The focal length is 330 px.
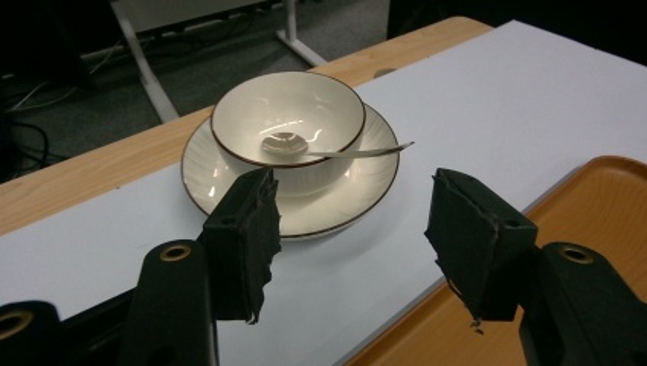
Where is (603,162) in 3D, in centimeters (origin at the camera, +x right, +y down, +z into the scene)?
(25.2, -1.9, 29.6)

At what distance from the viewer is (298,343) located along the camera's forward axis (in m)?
0.207

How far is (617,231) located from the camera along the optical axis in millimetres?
254

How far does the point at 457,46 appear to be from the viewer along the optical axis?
46.5 cm

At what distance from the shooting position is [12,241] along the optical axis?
26.0 centimetres

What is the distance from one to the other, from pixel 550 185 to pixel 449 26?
1.209 ft

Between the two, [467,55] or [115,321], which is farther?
[467,55]

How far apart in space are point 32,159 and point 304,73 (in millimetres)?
1475

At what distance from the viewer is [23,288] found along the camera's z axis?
233mm

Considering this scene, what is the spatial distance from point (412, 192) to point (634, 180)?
0.196 meters

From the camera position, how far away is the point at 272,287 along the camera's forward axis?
0.232m

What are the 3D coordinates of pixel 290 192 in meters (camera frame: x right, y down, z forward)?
(-0.024, 0.007, 0.239)

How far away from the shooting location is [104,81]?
1627mm

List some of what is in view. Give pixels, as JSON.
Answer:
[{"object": "plate", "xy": [347, 209]}]

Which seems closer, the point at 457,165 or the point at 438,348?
the point at 438,348

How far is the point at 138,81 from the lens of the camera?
162.4 cm

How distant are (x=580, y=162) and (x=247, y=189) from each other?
0.343m

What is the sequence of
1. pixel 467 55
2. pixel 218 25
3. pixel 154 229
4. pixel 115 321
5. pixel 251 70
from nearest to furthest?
pixel 115 321, pixel 154 229, pixel 467 55, pixel 251 70, pixel 218 25
